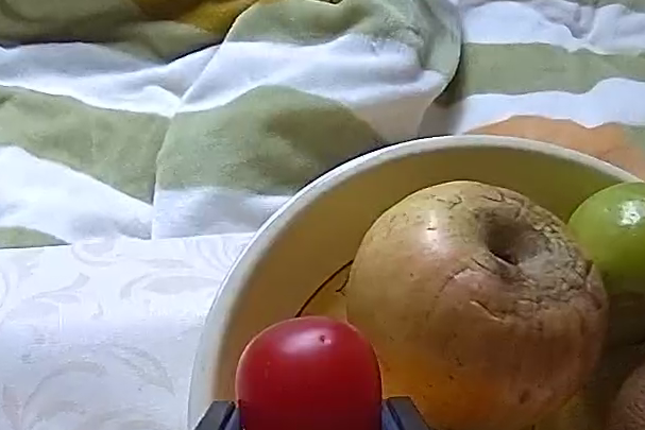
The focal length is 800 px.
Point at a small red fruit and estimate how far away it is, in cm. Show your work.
Pixel: (307, 400)
Endpoints: (238, 403), (382, 403)
Span in pixels = 382 − 238 = 144 px
Real span ≈ 2.6 cm
Depth = focal length × real span ÷ span in pixels = 800 × 2.6 ÷ 144 = 14.4 cm
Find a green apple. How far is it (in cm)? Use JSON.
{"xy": [638, 247], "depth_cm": 22.2}
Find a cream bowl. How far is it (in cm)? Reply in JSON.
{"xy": [270, 230], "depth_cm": 22.5}
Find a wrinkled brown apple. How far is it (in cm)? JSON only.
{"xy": [474, 299], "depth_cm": 18.6}
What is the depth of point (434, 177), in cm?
25.3
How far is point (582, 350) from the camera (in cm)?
19.4
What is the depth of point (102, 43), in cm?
56.0
